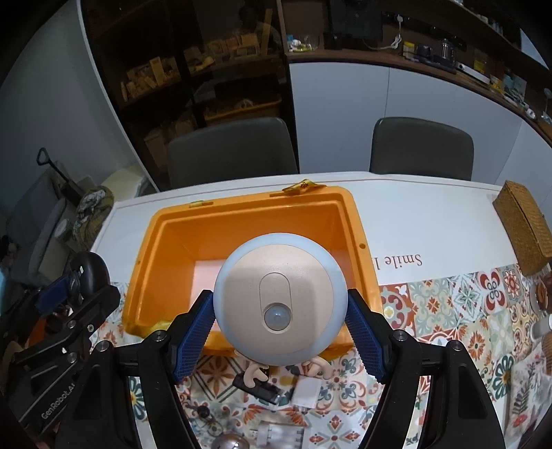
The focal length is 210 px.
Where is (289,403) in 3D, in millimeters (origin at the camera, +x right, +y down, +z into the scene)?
(16, 243, 245)

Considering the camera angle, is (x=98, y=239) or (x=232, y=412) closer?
(x=232, y=412)

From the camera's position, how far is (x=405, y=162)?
47.4cm

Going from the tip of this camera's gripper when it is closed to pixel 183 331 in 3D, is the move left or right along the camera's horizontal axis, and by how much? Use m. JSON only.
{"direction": "left", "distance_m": 0.040}

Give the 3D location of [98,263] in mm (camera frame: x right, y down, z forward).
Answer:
(-130, 18, 112)

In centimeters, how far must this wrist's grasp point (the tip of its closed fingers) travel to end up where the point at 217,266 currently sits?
27.9

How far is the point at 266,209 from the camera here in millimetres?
285

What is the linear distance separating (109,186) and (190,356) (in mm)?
1725

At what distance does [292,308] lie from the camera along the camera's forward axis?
0.089 meters

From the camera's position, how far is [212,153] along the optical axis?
55.3cm

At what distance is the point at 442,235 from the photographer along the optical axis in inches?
14.47

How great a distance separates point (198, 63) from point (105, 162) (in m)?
1.236

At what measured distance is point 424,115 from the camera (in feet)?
2.229

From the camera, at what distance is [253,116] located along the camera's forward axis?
0.867m

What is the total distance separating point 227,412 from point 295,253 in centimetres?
31.1

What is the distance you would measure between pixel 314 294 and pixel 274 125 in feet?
1.722

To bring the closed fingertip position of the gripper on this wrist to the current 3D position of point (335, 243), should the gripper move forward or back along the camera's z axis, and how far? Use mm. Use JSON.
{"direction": "forward", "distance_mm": 164}

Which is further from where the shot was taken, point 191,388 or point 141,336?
point 191,388

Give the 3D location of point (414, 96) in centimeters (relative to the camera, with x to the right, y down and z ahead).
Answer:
(57.7, -60.4, 61.8)

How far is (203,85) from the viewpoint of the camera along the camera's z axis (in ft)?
3.446

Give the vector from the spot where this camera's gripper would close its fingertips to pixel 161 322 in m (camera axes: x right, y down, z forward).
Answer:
(-0.125, 0.052, 0.057)

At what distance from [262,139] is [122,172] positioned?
1.398 m

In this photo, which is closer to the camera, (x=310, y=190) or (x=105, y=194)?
(x=310, y=190)

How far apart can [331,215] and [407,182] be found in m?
0.334

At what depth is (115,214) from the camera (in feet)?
1.844

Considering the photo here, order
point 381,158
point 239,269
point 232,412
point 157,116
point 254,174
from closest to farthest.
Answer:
1. point 239,269
2. point 232,412
3. point 381,158
4. point 254,174
5. point 157,116

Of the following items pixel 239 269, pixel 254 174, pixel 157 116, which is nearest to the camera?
pixel 239 269
